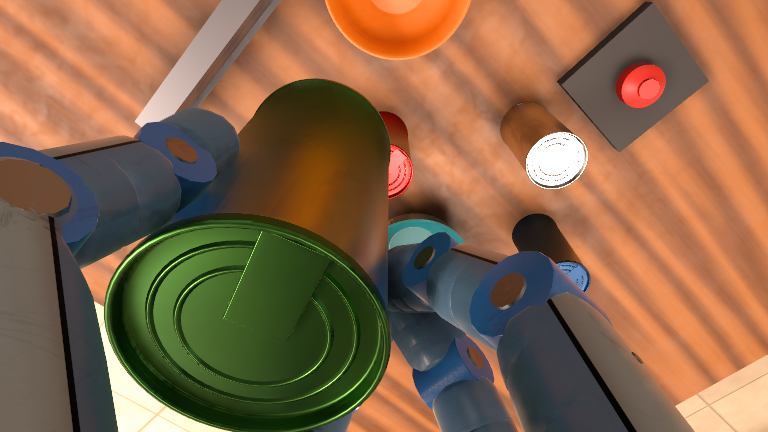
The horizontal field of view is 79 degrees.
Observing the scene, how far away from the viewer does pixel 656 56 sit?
48.2 cm

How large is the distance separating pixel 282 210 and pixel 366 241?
0.067ft

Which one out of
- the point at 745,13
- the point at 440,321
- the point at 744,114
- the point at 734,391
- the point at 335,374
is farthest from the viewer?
the point at 734,391

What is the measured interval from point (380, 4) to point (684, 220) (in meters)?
0.46

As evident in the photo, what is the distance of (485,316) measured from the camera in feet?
0.26

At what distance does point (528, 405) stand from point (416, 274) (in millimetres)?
50

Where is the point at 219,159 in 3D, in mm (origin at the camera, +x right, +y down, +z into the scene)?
(-36, -12, 102)

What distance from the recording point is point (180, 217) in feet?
0.29

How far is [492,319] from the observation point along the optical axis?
0.255 feet

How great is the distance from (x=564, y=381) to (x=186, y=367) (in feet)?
0.27

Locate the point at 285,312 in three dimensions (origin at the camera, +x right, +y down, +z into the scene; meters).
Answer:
(-0.020, 0.019, 0.093)

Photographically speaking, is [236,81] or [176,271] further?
[236,81]

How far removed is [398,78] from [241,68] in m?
0.17

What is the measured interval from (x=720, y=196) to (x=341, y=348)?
2.095 feet

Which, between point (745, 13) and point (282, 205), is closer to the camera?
point (282, 205)

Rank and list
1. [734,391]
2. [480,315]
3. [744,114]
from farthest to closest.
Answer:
1. [734,391]
2. [744,114]
3. [480,315]

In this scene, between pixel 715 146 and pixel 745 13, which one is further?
pixel 715 146

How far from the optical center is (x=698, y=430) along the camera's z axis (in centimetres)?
197.7

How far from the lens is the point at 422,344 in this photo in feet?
0.41

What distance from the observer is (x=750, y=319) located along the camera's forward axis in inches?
26.25

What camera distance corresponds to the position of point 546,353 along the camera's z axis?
0.210 feet

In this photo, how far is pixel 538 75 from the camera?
50.7 centimetres

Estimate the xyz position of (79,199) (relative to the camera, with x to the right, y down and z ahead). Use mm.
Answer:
(-42, -2, 64)
